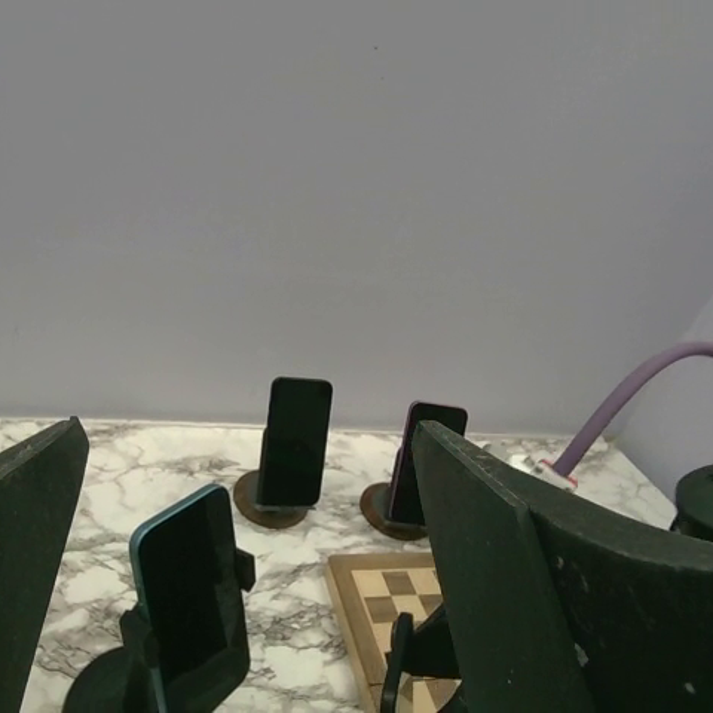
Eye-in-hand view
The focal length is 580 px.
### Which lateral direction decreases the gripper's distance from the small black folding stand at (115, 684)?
left

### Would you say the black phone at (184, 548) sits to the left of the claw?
yes

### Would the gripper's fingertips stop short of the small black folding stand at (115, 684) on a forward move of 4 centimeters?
no

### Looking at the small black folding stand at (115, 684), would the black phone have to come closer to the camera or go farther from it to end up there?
farther

